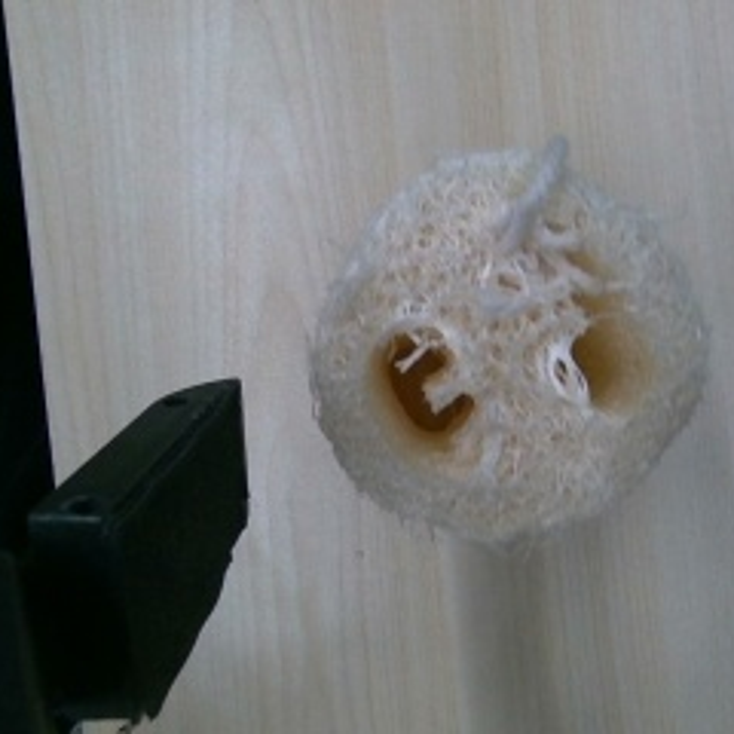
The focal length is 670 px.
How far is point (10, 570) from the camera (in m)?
0.062
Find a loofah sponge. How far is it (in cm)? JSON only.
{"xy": [509, 344], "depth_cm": 10.3}
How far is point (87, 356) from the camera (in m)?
0.187
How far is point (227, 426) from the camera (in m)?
0.093
